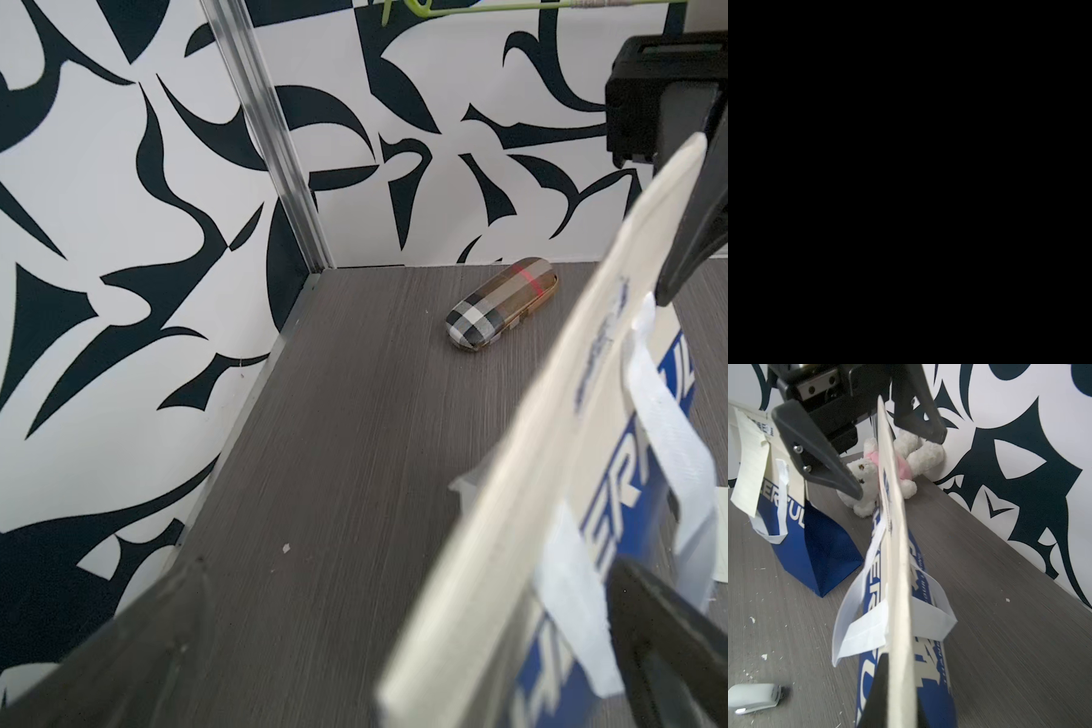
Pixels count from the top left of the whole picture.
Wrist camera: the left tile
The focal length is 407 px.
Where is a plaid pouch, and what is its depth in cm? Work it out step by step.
Location: (499, 301)
Edge pixels: (486, 282), (516, 323)
Apparent span = sqrt((516 - 486)^2 + (323 - 282)^2) = 51 px
Actual span ≈ 6.0 cm
Distance from the camera = focal length * actual span / apparent span = 407 * 6.0 / 51 = 47.9 cm
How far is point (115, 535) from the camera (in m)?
0.35
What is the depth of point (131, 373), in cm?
37.0
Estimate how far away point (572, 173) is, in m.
0.54
